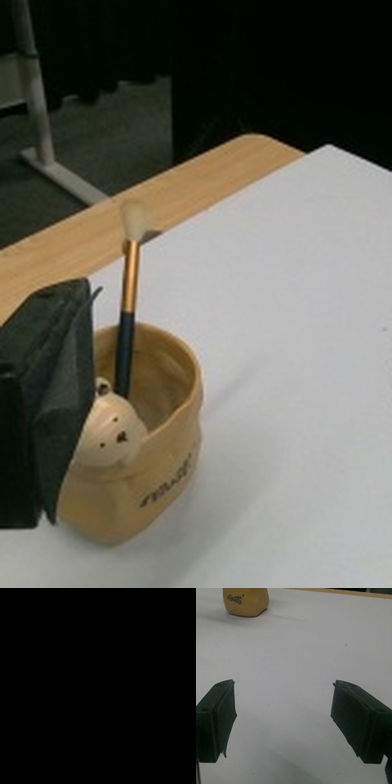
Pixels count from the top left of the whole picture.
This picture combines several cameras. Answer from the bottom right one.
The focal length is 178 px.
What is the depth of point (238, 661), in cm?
22.9
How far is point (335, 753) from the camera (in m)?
0.133
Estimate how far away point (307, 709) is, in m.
0.165
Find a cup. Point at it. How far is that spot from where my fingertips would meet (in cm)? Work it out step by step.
Where the fingertips would meet: pixel (282, 696), depth ≈ 11.2 cm
Cup: pixel (246, 601), depth ≈ 30.0 cm
Ahead = object depth - fingertip depth = 30.0 - 11.2 = 18.8 cm
Right of the fingertips ≈ -4.6 cm
Down from the fingertips ≈ -15.0 cm
Total distance = √(ahead² + right² + down²) = √(18.8² + (-4.6)² + (-15.0)²) = 24.5 cm
